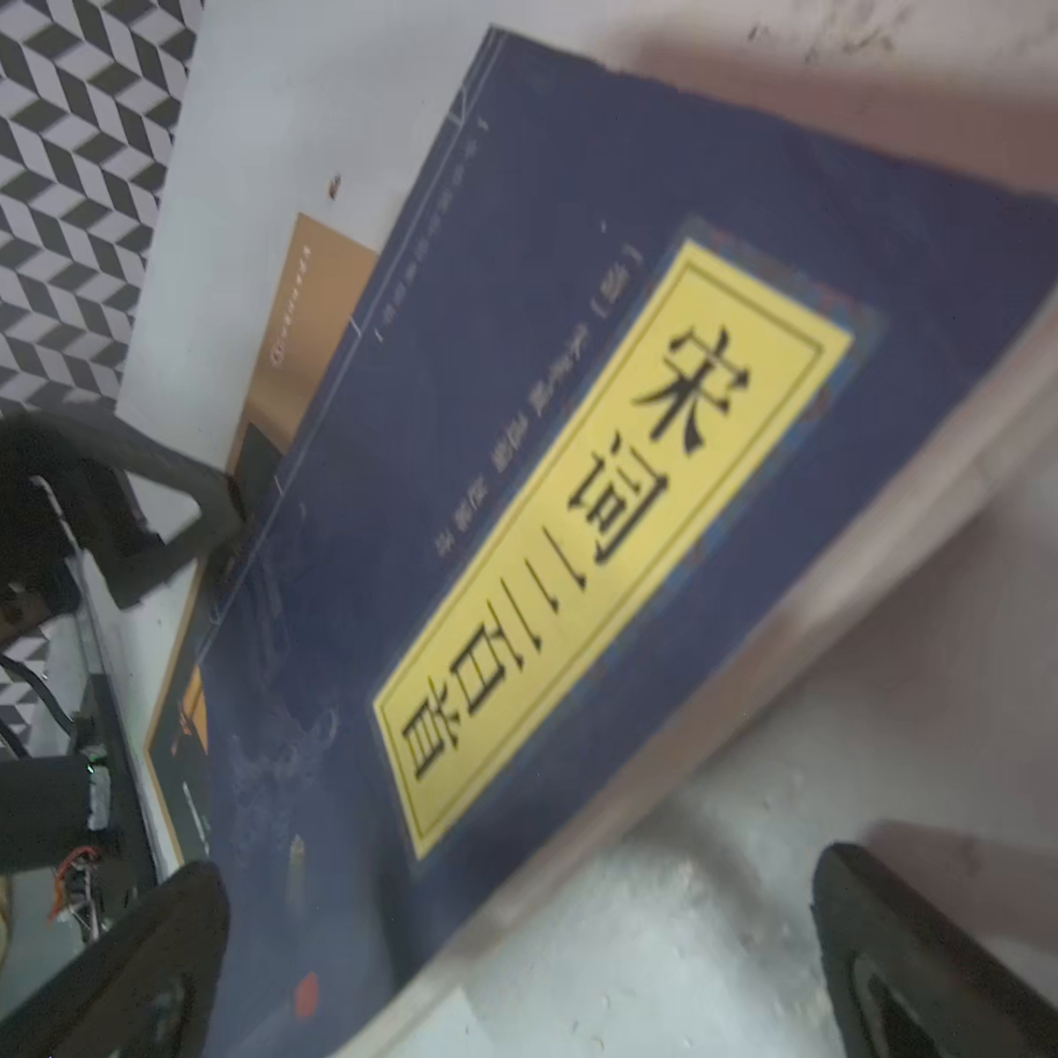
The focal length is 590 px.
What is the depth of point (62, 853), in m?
0.336
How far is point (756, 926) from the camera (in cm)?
10.3
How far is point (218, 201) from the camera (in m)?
0.369
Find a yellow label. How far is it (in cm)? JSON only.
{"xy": [711, 376], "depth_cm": 7.6}
